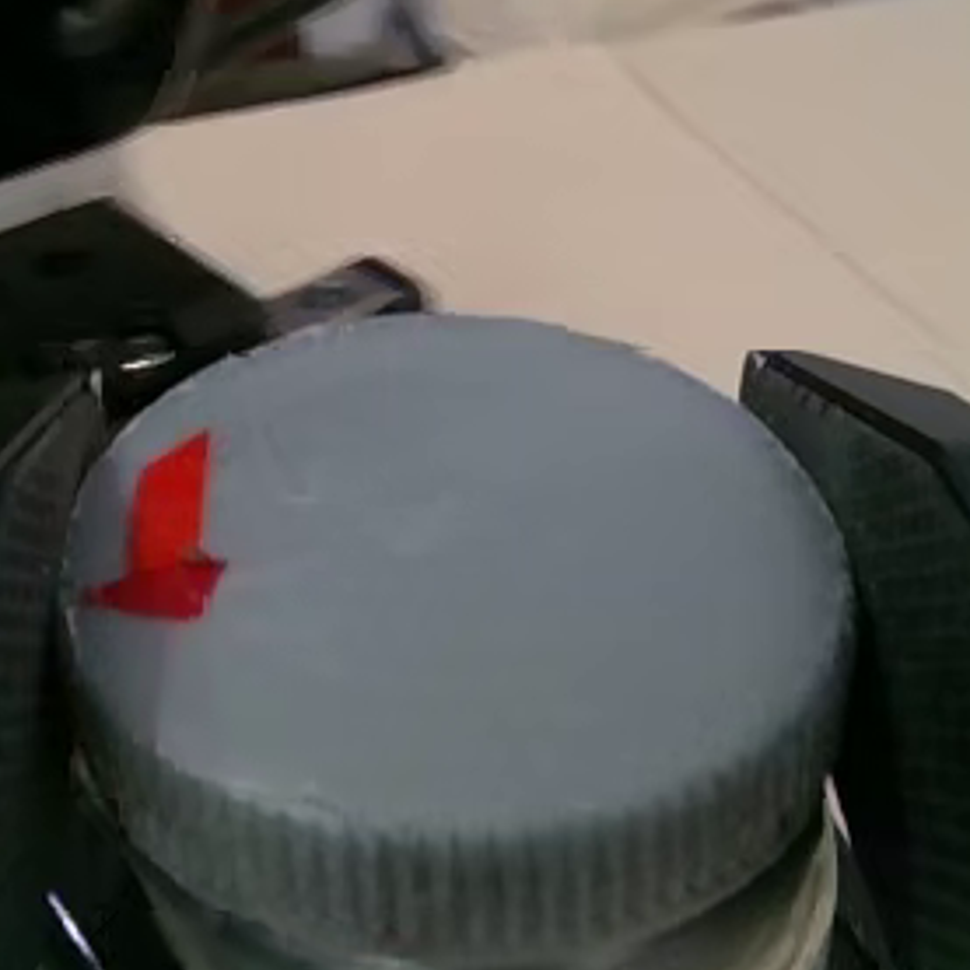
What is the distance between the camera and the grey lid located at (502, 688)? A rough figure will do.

7 cm

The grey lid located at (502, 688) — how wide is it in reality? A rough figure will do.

4 cm

